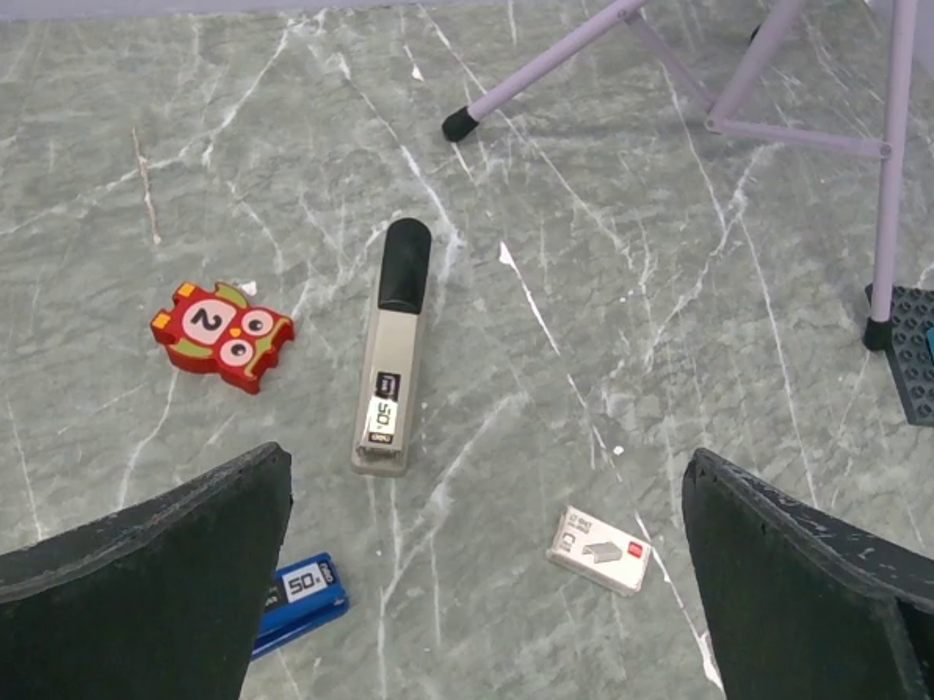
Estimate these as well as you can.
Edge to edge, how wide is the small white staple box near <594, 548>? -> ~0.032 meters
Give me a length estimate for the small white staple box near <594, 548>. -> ~0.056 meters
Estimate the camera's range to the small white staple box near <594, 548>. -> ~0.385 meters
